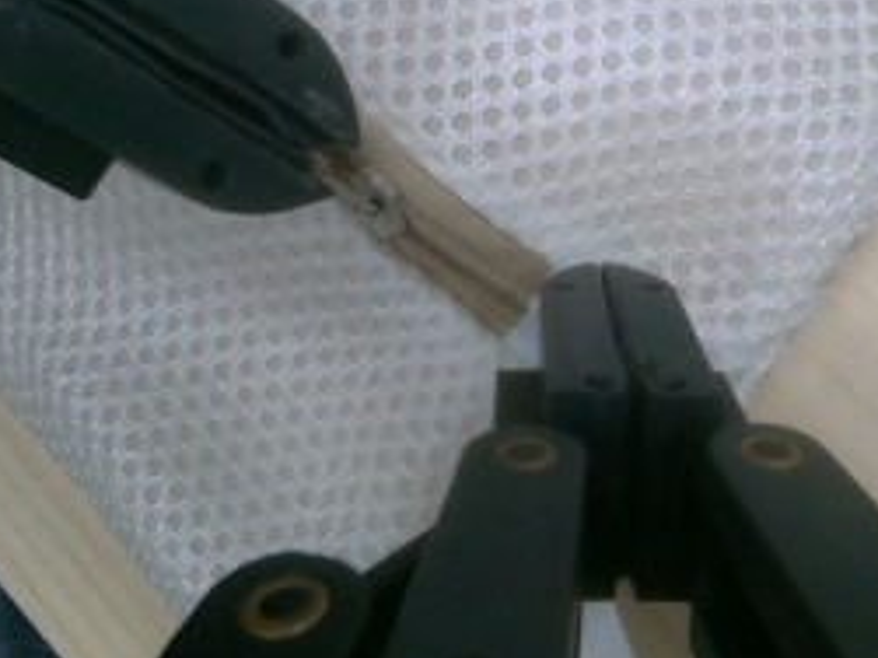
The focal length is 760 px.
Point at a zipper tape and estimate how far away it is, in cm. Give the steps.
Location: (466, 246)
Edges: (400, 258), (454, 194)
Apparent span = √((454 − 400)² + (258 − 194)²) = 84 px
True span ≈ 1.2 cm
Depth = focal length × true span / apparent span = 760 × 1.2 / 84 = 10.9 cm
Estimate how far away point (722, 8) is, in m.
0.109
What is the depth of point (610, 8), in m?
0.111
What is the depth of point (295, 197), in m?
0.077
